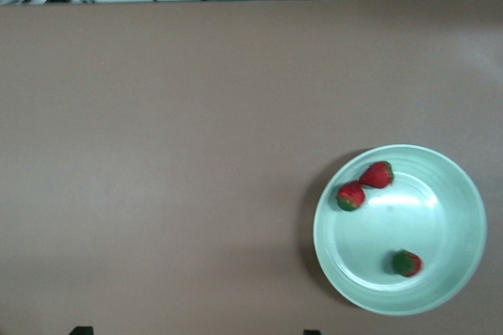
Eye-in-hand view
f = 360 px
Is it a mistake to think the small red strawberry at (379,175) is larger in real life than the plate at (430,214)?
yes
For a close-range photo scan at the same distance, which of the plate at (430,214) or the small red strawberry at (379,175) would take more shots to cover completely?
the plate
